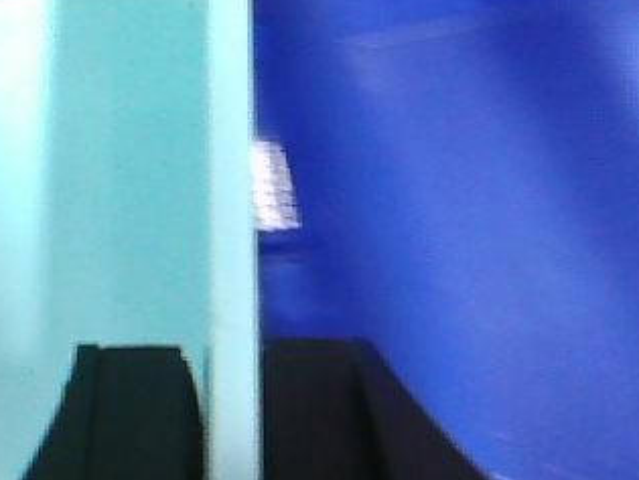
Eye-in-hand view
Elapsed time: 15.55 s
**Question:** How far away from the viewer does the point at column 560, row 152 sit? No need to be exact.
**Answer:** 51 cm from the camera.

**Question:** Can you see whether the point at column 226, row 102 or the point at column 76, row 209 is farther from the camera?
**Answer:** The point at column 76, row 209 is the farther one.

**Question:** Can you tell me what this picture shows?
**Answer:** It is a blurry close-up with a pale turquoise surface on the left, a deep blue surface on the right, a small white patch between them, and dark gripper fingers at the bottom.

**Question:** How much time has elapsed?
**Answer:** 15.55 seconds

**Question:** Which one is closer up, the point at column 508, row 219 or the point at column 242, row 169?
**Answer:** Closer: the point at column 242, row 169

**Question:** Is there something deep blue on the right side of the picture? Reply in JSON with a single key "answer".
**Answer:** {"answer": "yes"}

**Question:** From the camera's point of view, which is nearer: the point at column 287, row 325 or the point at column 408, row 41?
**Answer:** The point at column 287, row 325 is closer.

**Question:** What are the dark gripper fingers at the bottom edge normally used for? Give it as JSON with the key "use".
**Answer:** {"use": "grasping and holding objects"}

